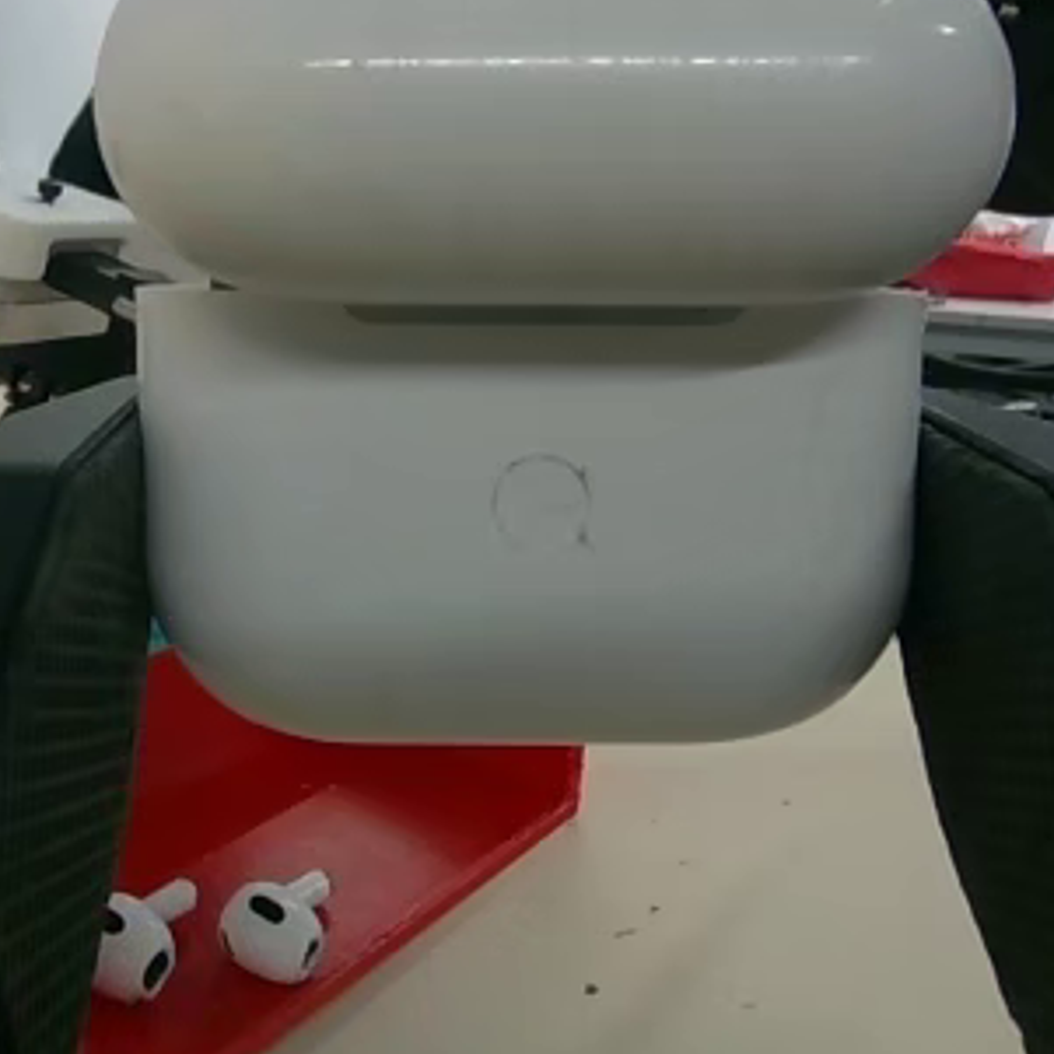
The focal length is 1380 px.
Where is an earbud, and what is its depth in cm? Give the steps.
Location: (134, 929)
Opposite edges: (117, 1000), (155, 891)
Apparent size = √((155 − 117)² + (1000 − 891)²) = 115 px
True size ≈ 2.1 cm
Distance = focal length × true size / apparent size = 1380 × 2.1 / 115 = 25.2 cm
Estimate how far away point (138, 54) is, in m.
0.079
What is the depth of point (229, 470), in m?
0.087
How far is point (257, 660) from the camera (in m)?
0.088
